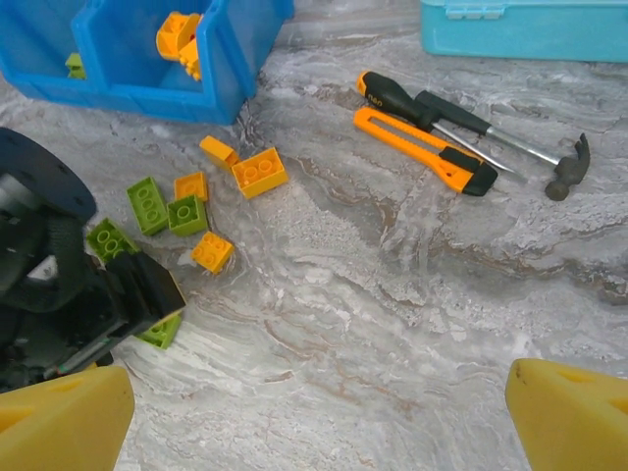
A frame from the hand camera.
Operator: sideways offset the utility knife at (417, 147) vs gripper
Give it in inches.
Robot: 3.8 inches to the right or so.
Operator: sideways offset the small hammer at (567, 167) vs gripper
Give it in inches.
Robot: 8.5 inches to the right or so.
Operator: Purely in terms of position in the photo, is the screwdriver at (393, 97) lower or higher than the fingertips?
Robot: The screwdriver at (393, 97) is higher in the photo.
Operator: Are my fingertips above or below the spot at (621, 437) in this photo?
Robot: The fingertips appear above the spot at (621, 437) in the photo.
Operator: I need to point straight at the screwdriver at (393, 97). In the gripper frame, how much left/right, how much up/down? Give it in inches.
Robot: The gripper should go 3.1 inches to the right and 1.3 inches up.
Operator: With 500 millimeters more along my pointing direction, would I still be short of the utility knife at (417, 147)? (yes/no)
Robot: No.
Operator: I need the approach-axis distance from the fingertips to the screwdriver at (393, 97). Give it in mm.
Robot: 334 millimeters in the pointing direction.
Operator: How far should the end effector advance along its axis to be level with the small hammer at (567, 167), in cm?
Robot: Looks like 25.1 centimeters.
